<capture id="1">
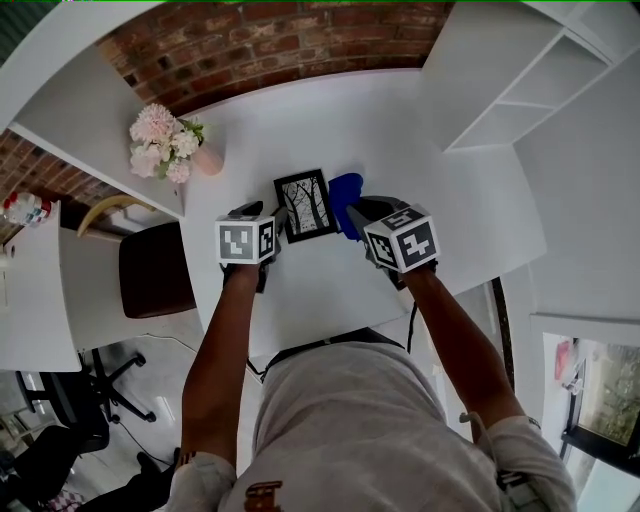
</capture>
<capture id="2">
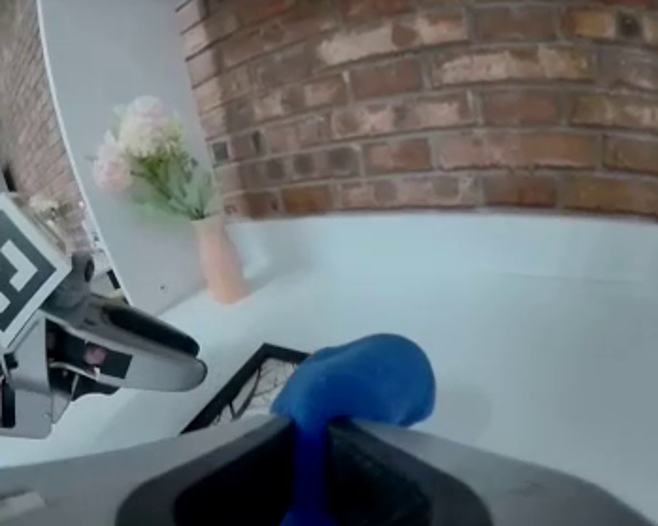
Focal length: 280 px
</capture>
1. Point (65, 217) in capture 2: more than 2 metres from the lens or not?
no
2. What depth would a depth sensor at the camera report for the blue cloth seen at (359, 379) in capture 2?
0.110 metres
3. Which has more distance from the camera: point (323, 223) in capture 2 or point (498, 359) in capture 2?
point (323, 223) in capture 2
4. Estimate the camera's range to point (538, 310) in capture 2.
0.282 metres
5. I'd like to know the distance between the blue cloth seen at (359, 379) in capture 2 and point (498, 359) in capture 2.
0.194 metres
